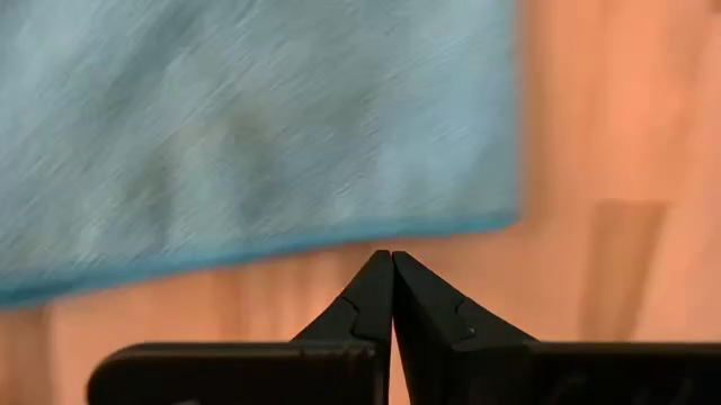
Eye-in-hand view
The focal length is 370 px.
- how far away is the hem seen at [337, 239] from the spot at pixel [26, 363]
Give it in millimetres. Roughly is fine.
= 102
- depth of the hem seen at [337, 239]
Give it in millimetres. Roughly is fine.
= 120
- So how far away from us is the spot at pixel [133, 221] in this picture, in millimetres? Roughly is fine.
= 110
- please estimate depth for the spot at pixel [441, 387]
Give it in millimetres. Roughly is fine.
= 64
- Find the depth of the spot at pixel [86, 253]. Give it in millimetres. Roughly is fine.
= 109
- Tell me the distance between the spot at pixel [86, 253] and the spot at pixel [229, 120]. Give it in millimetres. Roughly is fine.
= 59
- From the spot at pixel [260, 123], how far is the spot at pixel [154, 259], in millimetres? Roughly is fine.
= 53
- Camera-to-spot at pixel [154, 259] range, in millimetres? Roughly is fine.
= 112
